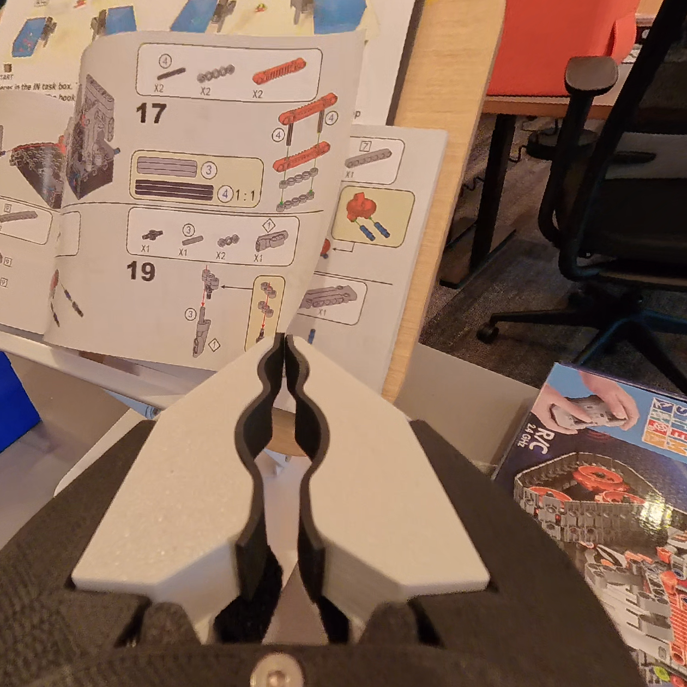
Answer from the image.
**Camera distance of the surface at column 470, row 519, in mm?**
about 75 mm

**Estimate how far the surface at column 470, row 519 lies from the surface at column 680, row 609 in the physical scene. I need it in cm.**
about 23.6 cm

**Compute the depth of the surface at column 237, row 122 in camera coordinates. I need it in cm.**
about 17.2 cm

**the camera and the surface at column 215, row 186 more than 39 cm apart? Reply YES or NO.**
NO

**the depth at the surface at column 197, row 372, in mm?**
about 191 mm

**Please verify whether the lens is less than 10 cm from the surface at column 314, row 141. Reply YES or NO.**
NO

